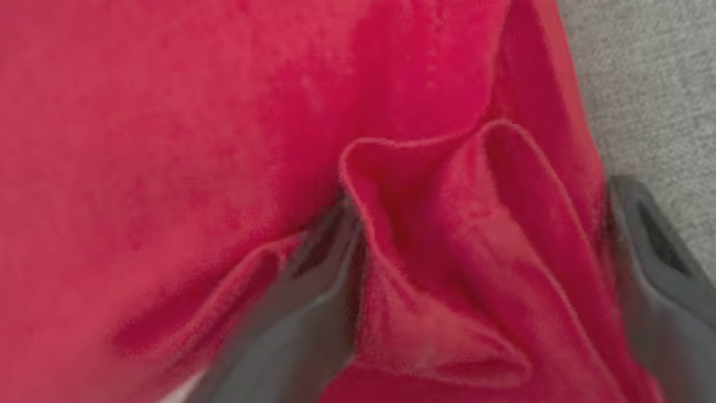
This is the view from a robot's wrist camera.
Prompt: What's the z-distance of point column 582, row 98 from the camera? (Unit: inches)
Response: ~4 inches.

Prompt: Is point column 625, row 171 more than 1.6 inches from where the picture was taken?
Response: Yep.

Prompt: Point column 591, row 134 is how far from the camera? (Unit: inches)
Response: ~4 inches.

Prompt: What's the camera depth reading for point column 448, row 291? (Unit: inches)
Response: ~4 inches.

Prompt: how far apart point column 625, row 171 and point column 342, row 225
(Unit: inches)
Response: ~2 inches.

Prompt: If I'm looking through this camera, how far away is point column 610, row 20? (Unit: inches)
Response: ~4 inches.

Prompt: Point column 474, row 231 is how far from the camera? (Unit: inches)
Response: ~4 inches.

